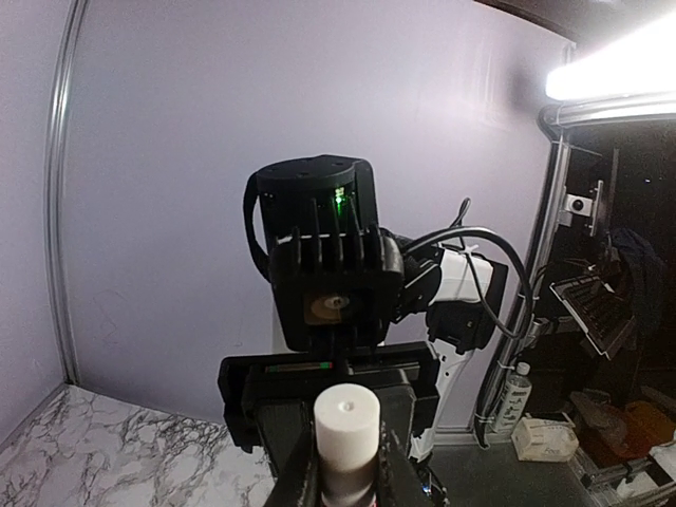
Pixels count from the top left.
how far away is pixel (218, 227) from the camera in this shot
about 0.626 meters

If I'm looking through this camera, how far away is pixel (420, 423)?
about 0.166 meters

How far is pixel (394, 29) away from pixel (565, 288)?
about 0.590 meters

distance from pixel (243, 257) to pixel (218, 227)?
about 0.072 meters

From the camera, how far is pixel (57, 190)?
about 0.579 meters

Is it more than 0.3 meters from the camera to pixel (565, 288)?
yes

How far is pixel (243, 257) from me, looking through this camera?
about 0.640 meters

